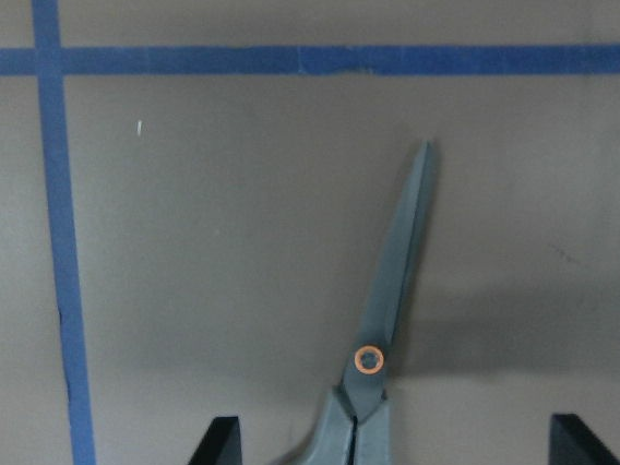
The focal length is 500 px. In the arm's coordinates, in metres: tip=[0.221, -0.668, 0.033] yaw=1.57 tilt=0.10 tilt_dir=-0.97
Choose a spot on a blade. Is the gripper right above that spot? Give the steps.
Blade: at (362, 389)
Spot straight below the gripper: (391, 379)
Gap right in the image ≈ -0.011 m
Gap up in the image ≈ -0.002 m
Image right, in the arm's axes = (cos(yaw), sin(yaw)) = (cos(1.57), sin(1.57)) = (0.001, 1.000)
Image up, in the arm's axes = (-sin(yaw), cos(yaw)) = (-1.000, 0.001)
Move = gap right × image right + gap up × image up = -0.011 × (0.001, 1.000) + (-0.002) × (-1.000, 0.001) = (0.002, -0.011) m
New position = tip + move = (0.221, -0.668) + (0.002, -0.011) = (0.223, -0.679) m
Distance to move = √(0.002² + (-0.011)²) = 0.011 m
Lined up (within 0.02 m)? 0.011 < 0.02, so yes
